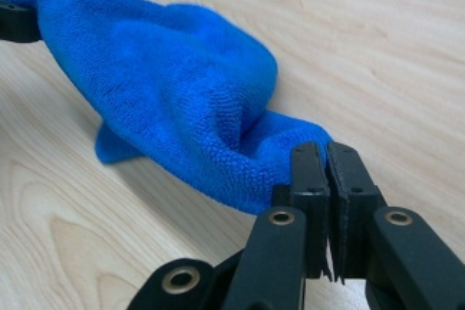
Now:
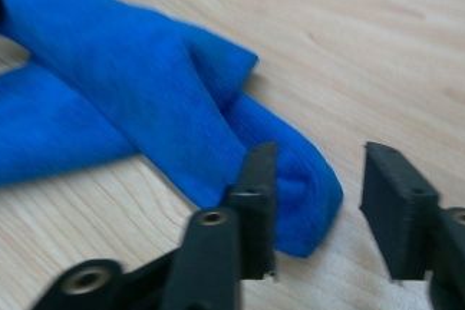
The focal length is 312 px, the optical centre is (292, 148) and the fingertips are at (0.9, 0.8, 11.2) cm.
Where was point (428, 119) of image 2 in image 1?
out of view
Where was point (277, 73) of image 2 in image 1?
[347, 99]
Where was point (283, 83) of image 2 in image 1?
[352, 106]
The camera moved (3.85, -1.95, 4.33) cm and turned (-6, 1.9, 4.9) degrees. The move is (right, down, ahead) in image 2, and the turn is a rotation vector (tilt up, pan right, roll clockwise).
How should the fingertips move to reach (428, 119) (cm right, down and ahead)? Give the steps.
In image 1: out of view, so can't triangulate
Depth by eye: about 15.9 cm
Right of the camera = (x - centre x) * depth / focal length = (428 - 292) * 15.9 / 312 = 6.9 cm
Down from the camera = (y - centre y) * depth / focal length = (119 - 148) * 15.9 / 312 = -1.5 cm
Offset = (right, down, depth) - fingertips = (6.9, -1.5, 15.9) - (0.9, 0.8, 11.2) = (6.0, -2.3, 4.7) cm
Is that point where the fingertips would close? no
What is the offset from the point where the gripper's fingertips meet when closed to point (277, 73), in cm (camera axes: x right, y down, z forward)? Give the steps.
In image 1: (347, 99)
Lens distortion: small
Without the rotation = (347, 99) rotated by (6, -1.9, -4.9) degrees = (332, 61)
Parallax in x = 332 - 277 = 55 px
Pixels from centre = 332 - 292 = 40 px
Depth = (focal length * move right - pixels from centre * move ahead) / parallax = (312 * 3.85 - 40 * 4.33) / 55 = (1201.2 - 173.2) / 55 = 1028 / 55 = 18.7 cm
Right of the camera = (x - centre x) * depth / focal length = (277 - 292) * 18.7 / 312 = -0.9 cm
Down from the camera = (y - centre y) * depth / focal length = (73 - 148) * 18.7 / 312 = -4.5 cm
Offset = (right, down, depth) - fingertips = (-0.9, -4.5, 18.7) - (0.9, 0.8, 11.2) = (-1.8, -5.3, 7.5) cm
Is that point where the fingertips would close? no
